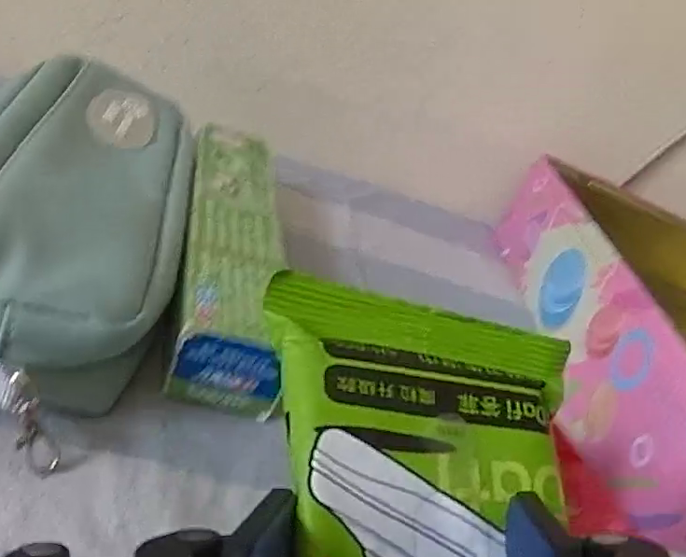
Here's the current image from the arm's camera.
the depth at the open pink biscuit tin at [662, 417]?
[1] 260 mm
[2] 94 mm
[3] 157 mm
[1]

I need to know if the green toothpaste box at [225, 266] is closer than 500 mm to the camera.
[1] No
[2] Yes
[2]

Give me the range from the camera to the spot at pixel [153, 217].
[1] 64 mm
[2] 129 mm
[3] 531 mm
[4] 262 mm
[4]

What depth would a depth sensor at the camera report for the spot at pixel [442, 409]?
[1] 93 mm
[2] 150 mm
[2]

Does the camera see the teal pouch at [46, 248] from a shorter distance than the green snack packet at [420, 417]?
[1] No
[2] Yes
[1]

